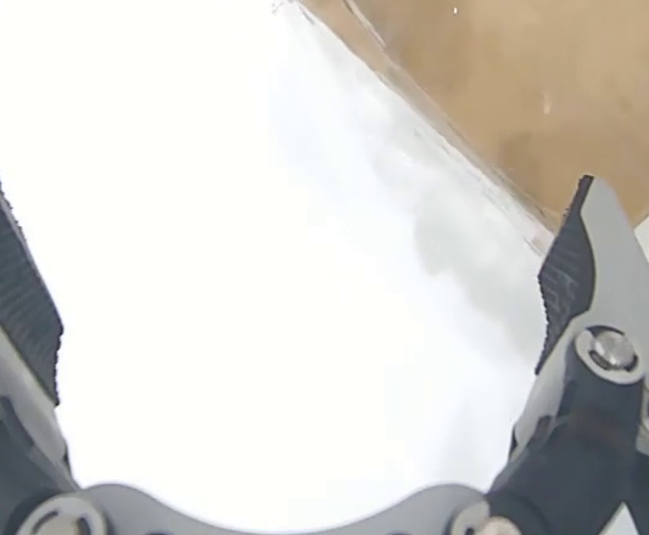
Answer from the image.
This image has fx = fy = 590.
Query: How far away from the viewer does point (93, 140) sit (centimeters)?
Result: 43.8
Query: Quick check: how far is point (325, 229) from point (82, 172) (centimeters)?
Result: 20.5
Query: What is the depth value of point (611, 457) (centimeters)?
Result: 7.9
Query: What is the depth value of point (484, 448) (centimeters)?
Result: 36.0
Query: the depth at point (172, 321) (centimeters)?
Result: 41.7
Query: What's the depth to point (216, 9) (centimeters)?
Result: 40.7
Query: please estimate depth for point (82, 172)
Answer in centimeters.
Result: 44.1
